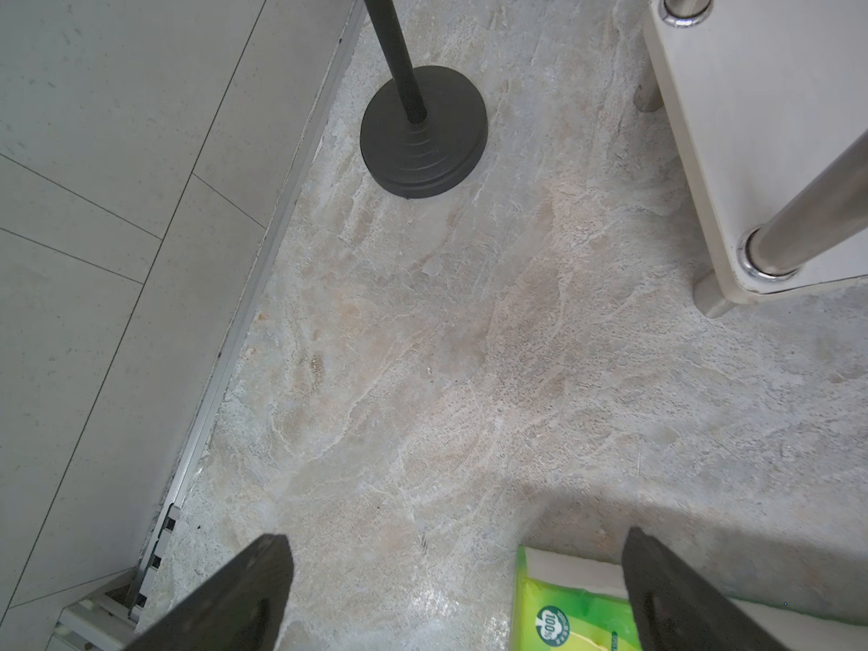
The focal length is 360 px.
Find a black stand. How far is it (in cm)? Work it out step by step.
Pixel: (424, 125)
Endpoints: (373, 98), (483, 102)
Apparent size = √((483 - 373)² + (102 - 98)²) = 110 px
Actual size ≈ 9.7 cm
Distance from the camera = focal length · actual size / apparent size = 360 · 9.7 / 110 = 31.7 cm
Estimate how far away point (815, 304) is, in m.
0.238
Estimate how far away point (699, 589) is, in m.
0.070
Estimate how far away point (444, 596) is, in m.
0.244
